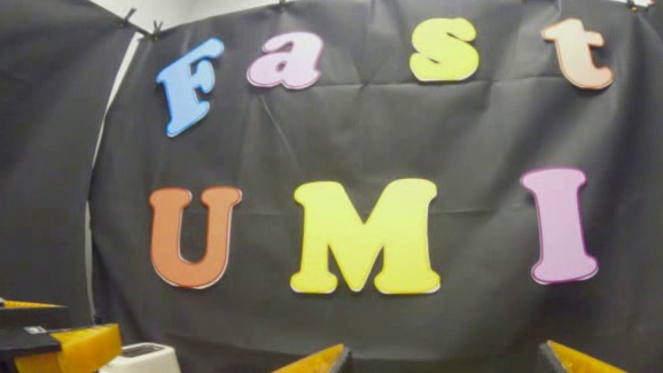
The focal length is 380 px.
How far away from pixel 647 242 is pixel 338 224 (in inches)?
30.17

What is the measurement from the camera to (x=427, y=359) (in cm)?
71.5

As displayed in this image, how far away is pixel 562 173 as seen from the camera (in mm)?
736

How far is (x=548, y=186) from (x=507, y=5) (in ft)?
2.35

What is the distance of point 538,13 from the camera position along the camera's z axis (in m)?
0.91

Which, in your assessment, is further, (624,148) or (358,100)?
(358,100)

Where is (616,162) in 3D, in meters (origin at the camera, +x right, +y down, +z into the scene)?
(0.687, -0.080, 0.695)

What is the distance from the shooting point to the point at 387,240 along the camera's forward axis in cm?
83.6

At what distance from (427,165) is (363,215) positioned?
20.8 cm

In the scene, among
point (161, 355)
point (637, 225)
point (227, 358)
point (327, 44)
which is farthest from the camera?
point (327, 44)

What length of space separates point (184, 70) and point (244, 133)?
0.38 meters

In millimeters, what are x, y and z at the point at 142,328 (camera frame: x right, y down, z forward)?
(-613, 455, 928)

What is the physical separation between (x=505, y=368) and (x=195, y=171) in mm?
999

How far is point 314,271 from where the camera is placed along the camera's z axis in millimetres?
863

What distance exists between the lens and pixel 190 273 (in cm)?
93.4

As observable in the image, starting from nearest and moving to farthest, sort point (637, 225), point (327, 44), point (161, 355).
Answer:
point (637, 225)
point (161, 355)
point (327, 44)

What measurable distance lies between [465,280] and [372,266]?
217mm

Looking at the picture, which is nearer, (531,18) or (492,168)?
(492,168)

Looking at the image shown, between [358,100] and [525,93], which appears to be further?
[358,100]

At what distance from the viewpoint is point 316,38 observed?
3.562 feet

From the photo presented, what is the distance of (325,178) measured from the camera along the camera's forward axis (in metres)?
0.93

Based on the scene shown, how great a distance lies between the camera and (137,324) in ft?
3.06

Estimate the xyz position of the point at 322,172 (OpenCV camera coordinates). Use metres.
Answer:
(-0.023, -0.040, 0.940)
